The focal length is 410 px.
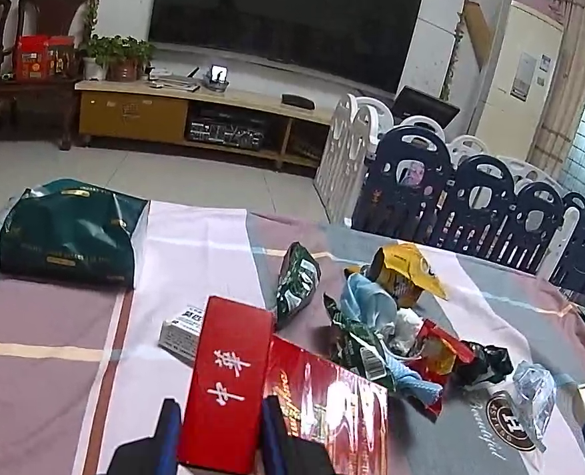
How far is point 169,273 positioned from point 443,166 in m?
1.46

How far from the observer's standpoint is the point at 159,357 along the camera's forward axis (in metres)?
0.33

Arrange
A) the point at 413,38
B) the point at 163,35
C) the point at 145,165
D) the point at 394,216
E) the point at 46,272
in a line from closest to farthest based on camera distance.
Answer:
the point at 46,272
the point at 394,216
the point at 145,165
the point at 163,35
the point at 413,38

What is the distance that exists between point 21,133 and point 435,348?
276.5cm

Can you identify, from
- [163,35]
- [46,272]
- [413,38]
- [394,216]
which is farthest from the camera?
[413,38]

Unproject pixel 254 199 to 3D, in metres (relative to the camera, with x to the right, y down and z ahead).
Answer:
(-0.182, -0.188, 1.996)

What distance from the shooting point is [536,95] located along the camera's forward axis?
2349 mm

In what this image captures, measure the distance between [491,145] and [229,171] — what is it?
1.79 m

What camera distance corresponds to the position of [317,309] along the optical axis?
0.46 metres

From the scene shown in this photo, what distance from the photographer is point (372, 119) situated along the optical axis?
1613 mm

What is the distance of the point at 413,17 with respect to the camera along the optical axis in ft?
8.04

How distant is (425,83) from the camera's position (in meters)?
2.72

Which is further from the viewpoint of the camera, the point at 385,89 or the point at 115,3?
the point at 385,89

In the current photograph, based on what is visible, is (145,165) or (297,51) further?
(297,51)

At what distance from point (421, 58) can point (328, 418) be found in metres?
2.99

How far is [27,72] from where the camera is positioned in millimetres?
1830

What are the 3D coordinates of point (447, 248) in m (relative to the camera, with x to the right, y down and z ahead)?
(0.726, 0.028, 1.818)

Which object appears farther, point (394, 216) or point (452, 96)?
point (452, 96)

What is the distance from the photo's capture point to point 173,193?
6.038ft

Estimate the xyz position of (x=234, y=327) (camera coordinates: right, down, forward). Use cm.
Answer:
(-1.8, 2.8, 12.6)

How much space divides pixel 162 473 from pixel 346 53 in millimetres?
2798

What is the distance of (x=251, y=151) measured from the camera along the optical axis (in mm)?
2365

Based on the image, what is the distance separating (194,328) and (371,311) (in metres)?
0.20
